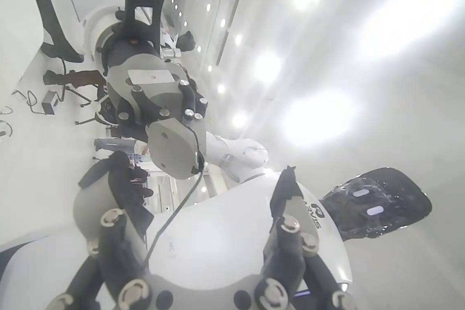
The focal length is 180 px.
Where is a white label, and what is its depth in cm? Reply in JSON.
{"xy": [138, 76], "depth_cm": 15.8}
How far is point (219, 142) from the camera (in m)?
0.558
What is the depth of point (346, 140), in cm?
344.0
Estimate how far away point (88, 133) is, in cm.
324.0
